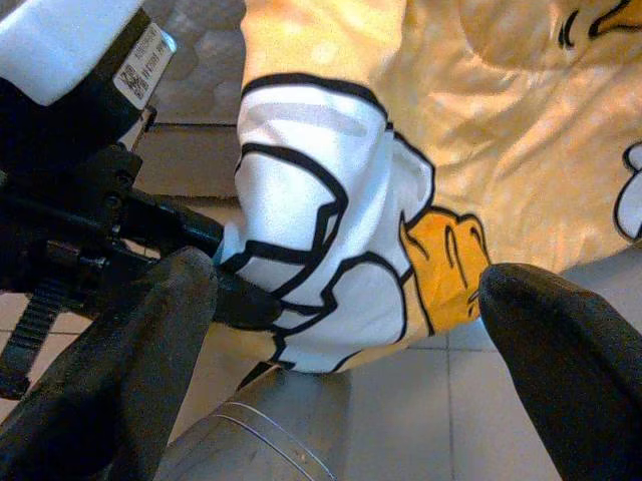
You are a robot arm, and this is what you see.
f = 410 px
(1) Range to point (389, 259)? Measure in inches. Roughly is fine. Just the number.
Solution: 9
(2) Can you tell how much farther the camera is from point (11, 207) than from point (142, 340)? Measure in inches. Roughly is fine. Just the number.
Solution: 2
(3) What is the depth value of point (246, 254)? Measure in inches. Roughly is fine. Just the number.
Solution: 6
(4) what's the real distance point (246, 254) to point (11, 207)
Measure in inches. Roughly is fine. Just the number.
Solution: 3
